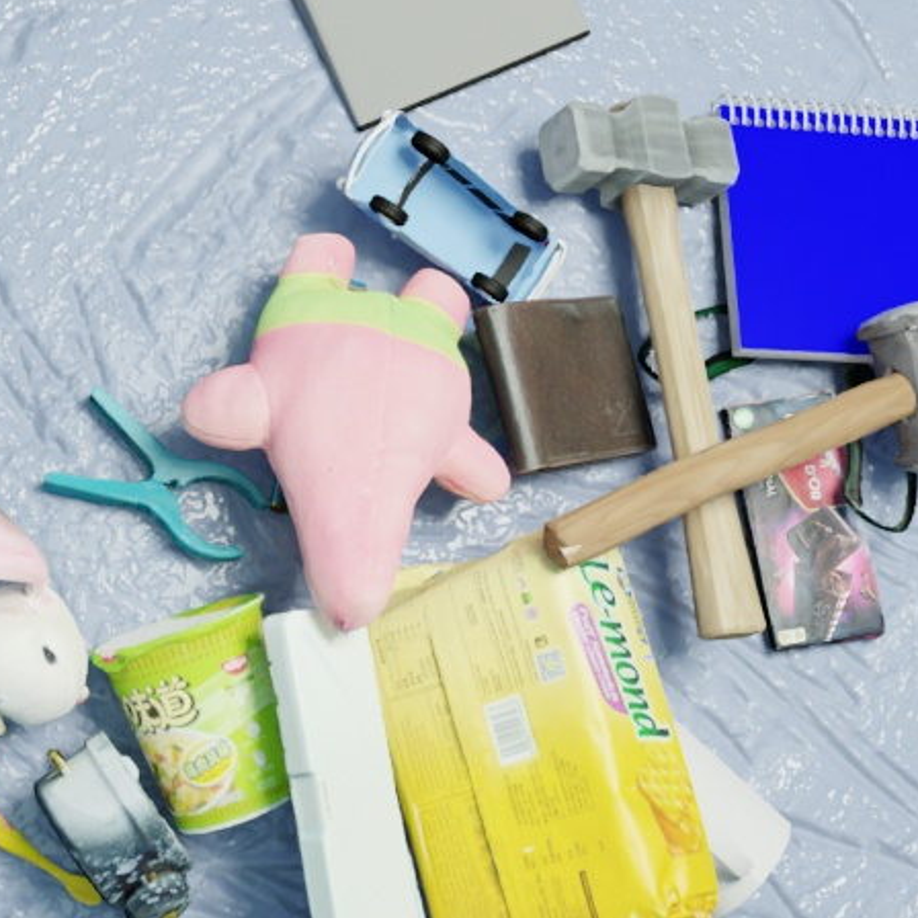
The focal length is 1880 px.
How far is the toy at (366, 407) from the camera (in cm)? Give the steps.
Opposite edges: (311, 234), (359, 628)
True size across the view ≈ 21.5 cm
Size in the image = sqrt((359 - 311)^2 + (628 - 234)^2) = 397 px
Distance from the camera = focal length * true size / size in the image = 1880 * 21.5 / 397 = 101.8 cm
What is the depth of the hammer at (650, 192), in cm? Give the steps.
Opposite edges: (585, 101), (764, 631)
True size across the view ≈ 32.4 cm
Size in the image = sqrt((764 - 585)^2 + (631 - 101)^2) = 559 px
Distance from the camera = focal length * true size / size in the image = 1880 * 32.4 / 559 = 109.0 cm
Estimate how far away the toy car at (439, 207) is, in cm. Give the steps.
Opposite edges: (360, 144), (543, 284)
True size across the view ≈ 13.3 cm
Size in the image = sqrt((543 - 360)^2 + (284 - 144)^2) = 230 px
Distance from the camera = focal length * true size / size in the image = 1880 * 13.3 / 230 = 108.7 cm
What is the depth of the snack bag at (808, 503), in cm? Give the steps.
Opposite edges: (779, 400), (830, 644)
True size across the view ≈ 15.1 cm
Size in the image = sqrt((830 - 779)^2 + (644 - 400)^2) = 249 px
Distance from the camera = focal length * true size / size in the image = 1880 * 15.1 / 249 = 114.0 cm
